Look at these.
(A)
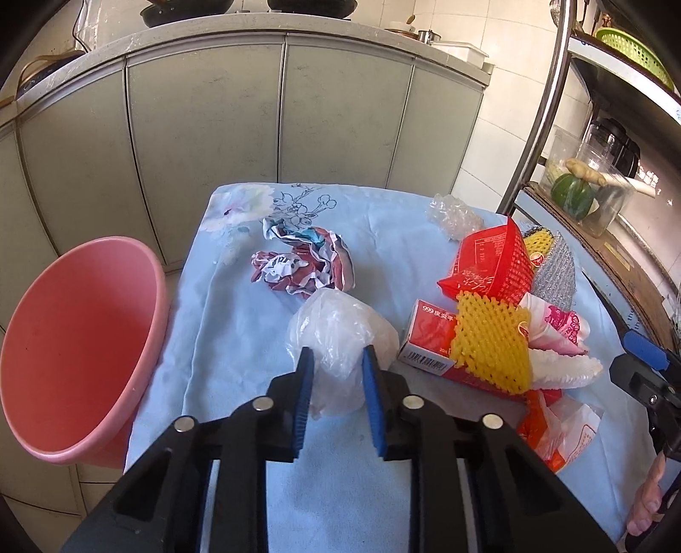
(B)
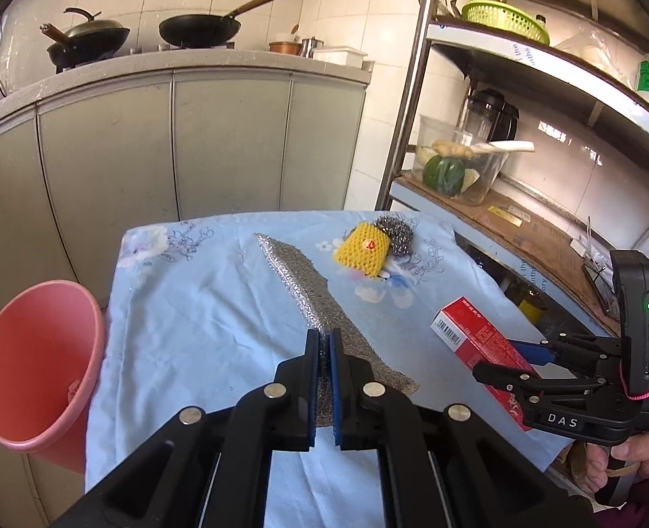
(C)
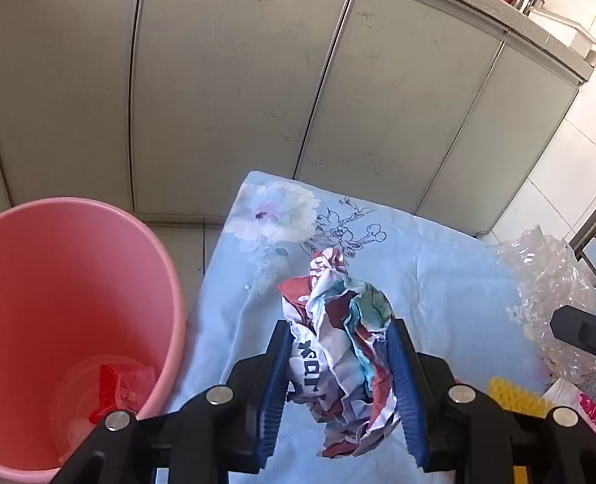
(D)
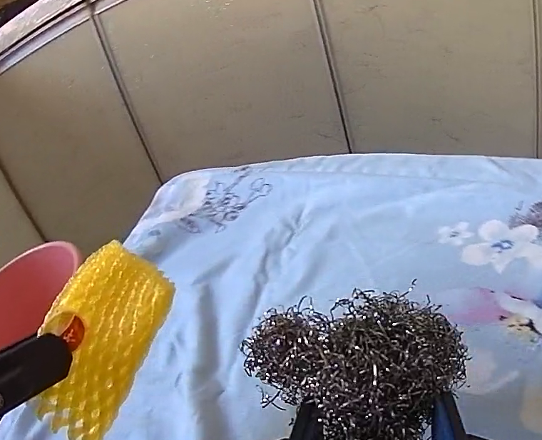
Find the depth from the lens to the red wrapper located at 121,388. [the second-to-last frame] About 330 mm.
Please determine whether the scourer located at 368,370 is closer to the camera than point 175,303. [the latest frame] Yes
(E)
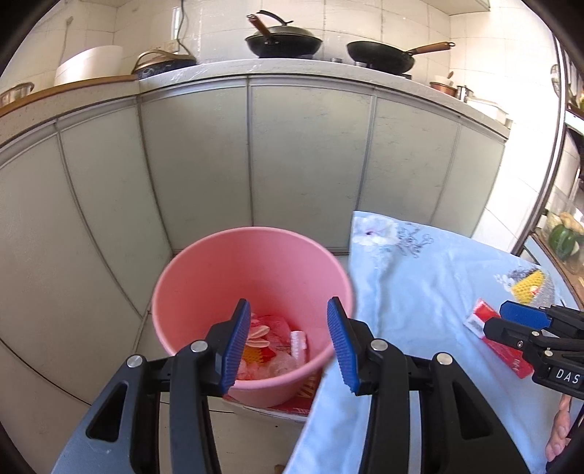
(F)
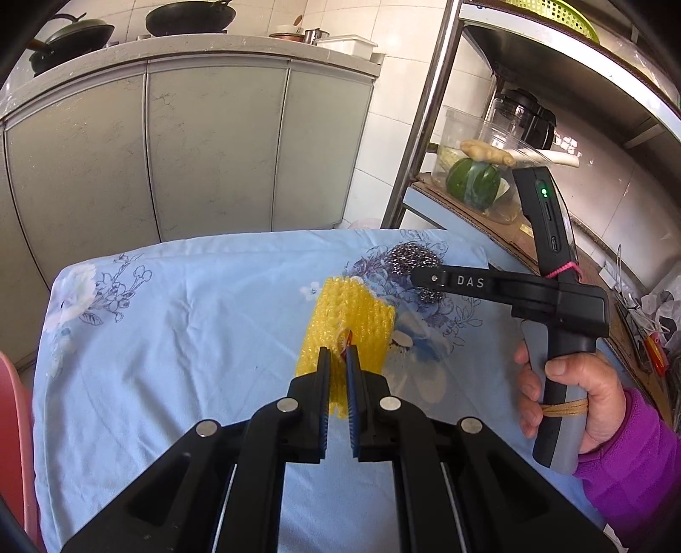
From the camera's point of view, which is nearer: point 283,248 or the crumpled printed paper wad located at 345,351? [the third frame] The crumpled printed paper wad located at 345,351, by the look of it.
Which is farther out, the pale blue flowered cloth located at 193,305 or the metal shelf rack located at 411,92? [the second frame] The metal shelf rack is deeper.
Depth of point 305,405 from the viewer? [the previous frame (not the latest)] Looks like 322 mm.
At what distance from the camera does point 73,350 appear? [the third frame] The camera is 334 mm from point 73,350.
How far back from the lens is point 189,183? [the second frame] Close to 735 mm.
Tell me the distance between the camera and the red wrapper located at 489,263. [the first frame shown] Its depth is about 184 mm.
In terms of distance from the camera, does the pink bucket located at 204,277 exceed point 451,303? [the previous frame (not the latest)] Yes
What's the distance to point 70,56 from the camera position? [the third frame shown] It's about 512 mm away.
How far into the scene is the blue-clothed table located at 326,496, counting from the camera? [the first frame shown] Its depth is about 104 mm.
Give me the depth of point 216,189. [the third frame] Maybe 826 mm.
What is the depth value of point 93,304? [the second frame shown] It's about 212 mm away.
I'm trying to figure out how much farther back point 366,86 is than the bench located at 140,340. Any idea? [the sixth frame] Around 581 mm deeper.
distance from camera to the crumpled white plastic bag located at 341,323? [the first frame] About 121 mm from the camera.
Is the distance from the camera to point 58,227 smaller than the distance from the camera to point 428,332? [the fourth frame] No
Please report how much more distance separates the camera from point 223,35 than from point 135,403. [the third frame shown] It's 248 mm farther away.
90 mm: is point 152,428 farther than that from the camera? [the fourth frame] Yes
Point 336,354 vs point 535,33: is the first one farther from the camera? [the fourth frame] No
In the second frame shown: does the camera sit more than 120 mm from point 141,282 Yes
